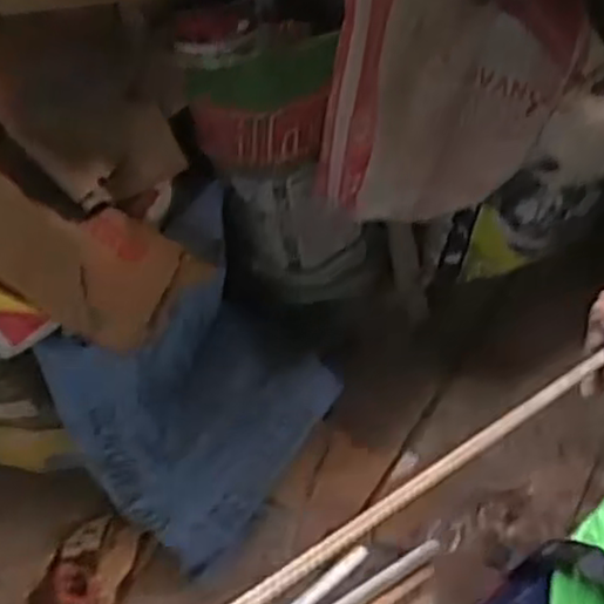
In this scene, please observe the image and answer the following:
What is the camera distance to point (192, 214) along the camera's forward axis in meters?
1.30

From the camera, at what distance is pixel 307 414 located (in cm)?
142.9

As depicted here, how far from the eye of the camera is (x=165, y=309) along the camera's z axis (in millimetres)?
1244

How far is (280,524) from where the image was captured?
4.656ft

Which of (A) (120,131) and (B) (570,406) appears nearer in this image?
(A) (120,131)

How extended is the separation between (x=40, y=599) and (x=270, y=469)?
401mm

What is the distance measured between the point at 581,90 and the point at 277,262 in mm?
537

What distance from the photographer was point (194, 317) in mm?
1269

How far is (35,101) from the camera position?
119.8 centimetres

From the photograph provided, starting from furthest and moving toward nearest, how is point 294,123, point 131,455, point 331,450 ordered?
1. point 331,450
2. point 131,455
3. point 294,123

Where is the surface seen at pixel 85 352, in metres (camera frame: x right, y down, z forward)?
(-0.317, 0.073, 1.242)

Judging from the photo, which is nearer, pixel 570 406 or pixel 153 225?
pixel 153 225

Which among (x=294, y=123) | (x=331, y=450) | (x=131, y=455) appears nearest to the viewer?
(x=294, y=123)

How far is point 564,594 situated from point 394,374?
0.89 metres

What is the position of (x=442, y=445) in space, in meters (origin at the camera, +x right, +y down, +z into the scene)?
(0.247, 0.250, 1.484)

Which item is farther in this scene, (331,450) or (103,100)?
(331,450)

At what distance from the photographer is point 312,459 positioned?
143.9cm

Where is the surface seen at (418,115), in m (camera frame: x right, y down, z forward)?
(0.170, -0.273, 1.227)

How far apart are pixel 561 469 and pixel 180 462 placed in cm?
62.4

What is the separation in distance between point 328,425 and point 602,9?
31.16 inches

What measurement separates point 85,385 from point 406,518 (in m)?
0.56

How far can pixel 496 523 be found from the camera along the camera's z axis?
1380 mm

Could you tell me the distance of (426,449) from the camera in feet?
4.76
